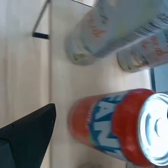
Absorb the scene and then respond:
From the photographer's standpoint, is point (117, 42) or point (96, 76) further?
point (96, 76)

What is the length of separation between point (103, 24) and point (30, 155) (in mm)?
114

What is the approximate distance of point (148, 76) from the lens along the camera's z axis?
288mm

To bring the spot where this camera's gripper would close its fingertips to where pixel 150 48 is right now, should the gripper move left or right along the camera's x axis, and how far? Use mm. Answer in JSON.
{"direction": "right", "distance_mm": 67}

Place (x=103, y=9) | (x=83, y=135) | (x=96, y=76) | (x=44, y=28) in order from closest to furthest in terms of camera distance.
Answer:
1. (x=103, y=9)
2. (x=83, y=135)
3. (x=96, y=76)
4. (x=44, y=28)

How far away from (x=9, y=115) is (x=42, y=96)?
7.1 cm

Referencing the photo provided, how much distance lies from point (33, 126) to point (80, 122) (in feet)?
0.296

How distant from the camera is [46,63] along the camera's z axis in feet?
1.161

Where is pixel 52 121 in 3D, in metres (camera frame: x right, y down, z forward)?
(-0.020, 0.025, 0.102)

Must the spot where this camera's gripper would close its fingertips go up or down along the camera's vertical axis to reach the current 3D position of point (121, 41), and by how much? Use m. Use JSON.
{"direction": "up", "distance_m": 0.058}

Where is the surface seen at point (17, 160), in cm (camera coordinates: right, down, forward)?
(-2.8, 3.3, 6.8)

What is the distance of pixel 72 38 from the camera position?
19.2 cm

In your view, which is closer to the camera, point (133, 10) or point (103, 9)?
point (133, 10)

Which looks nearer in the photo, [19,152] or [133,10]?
[19,152]

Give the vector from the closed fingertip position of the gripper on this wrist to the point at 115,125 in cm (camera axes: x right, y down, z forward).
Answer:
(0.0, 1.3, 0.4)

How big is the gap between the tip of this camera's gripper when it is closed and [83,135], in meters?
0.067

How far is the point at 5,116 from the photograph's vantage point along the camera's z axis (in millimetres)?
303

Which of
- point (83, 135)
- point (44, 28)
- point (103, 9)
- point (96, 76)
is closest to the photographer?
point (103, 9)

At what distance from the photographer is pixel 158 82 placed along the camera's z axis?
1868mm

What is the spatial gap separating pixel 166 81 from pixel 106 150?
2.155m

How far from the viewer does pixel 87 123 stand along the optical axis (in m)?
0.147

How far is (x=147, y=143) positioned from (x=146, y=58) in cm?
14.2

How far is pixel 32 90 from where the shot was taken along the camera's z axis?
0.332 m

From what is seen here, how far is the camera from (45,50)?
35.7 centimetres

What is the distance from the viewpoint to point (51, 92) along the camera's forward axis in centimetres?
20.2

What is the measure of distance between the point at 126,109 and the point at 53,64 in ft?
0.428

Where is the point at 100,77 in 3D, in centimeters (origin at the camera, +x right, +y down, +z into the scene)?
(2.6, -1.1, 23.5)
